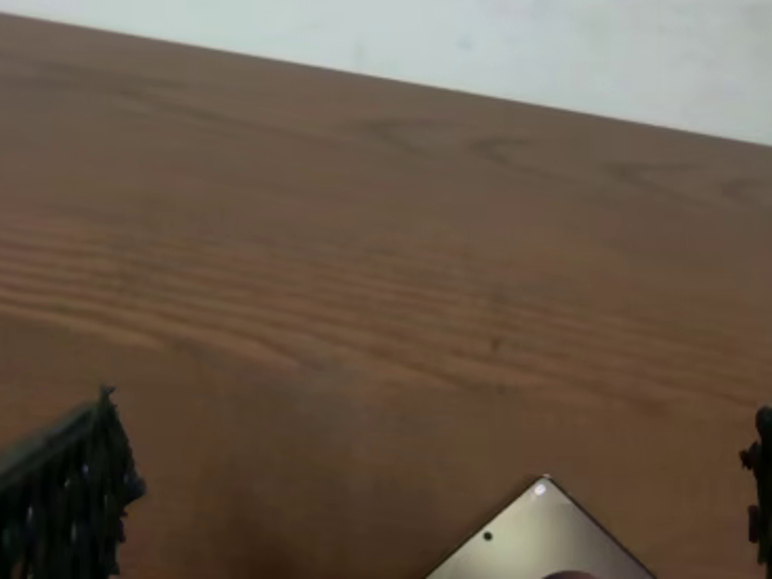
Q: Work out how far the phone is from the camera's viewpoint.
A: 25.1 cm
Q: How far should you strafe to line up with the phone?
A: 3.1 cm to the right
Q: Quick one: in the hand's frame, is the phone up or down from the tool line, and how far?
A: 15.0 cm down
